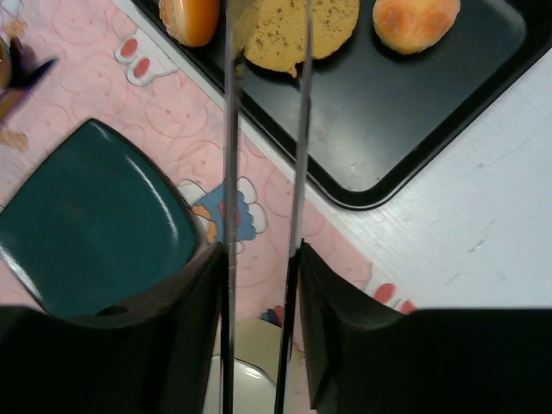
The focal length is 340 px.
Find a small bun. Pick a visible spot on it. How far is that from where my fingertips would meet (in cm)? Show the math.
Where the fingertips would meet: at (261, 249), depth: about 14.9 cm
Small bun: at (409, 26), depth: about 26.7 cm
Forward = object depth - fingertip depth = 26.7 - 14.9 = 11.8 cm
Right of the fingertips: about 11.3 cm
Down from the fingertips: about -16.5 cm
Distance = sqrt(forward^2 + right^2 + down^2) = sqrt(11.8^2 + 11.3^2 + (-16.5)^2) = 23.2 cm
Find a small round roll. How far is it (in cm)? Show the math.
Pixel: (191, 21)
Opposite edges: (164, 23), (216, 23)
Span in the image = 216 - 164 = 52 px
Real span: about 4.7 cm
Distance from the camera = focal length * real span / span in the image = 340 * 4.7 / 52 = 30.7 cm
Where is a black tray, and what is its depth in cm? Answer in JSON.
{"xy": [388, 109], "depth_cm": 30.2}
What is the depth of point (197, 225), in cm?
33.1
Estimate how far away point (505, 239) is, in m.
0.288
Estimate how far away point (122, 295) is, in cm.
32.7
